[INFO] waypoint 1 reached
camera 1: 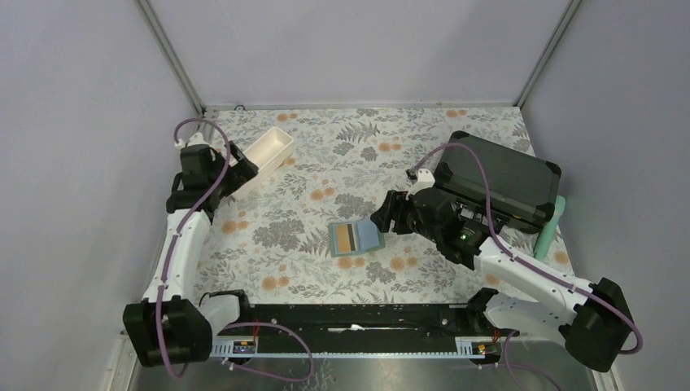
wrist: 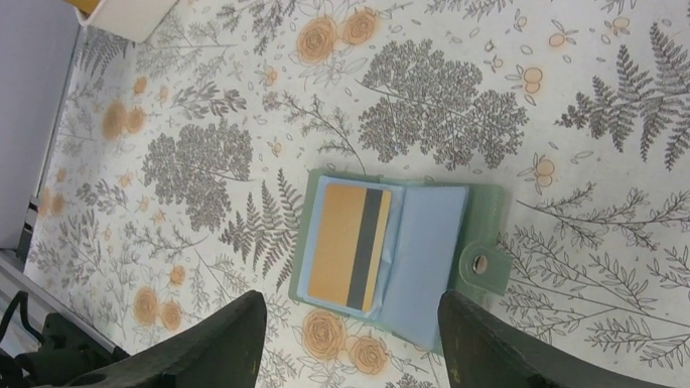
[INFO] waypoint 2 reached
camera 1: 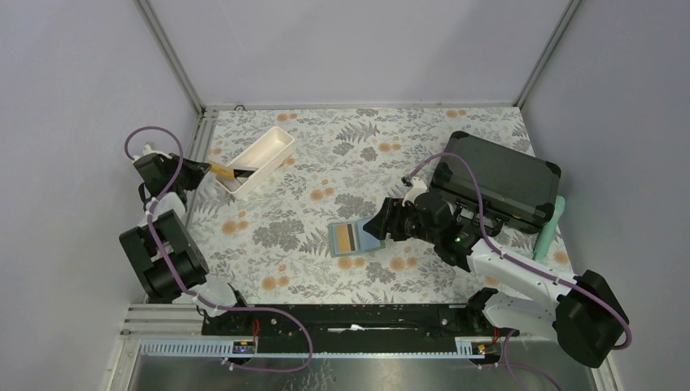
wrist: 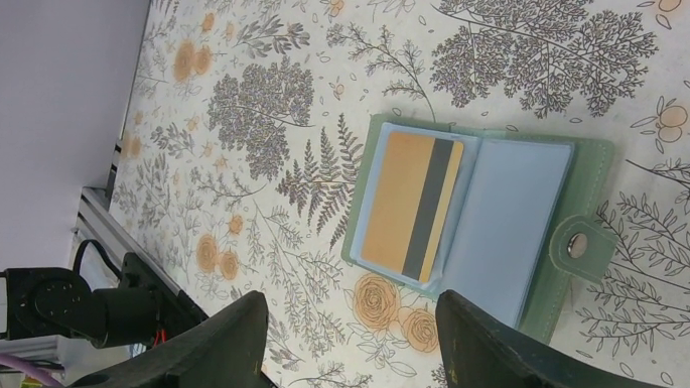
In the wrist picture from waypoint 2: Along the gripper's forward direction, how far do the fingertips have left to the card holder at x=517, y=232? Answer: approximately 6.3 cm
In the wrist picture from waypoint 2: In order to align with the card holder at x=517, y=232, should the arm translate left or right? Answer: right
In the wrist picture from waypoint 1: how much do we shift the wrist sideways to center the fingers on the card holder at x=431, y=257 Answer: 5.0 cm right
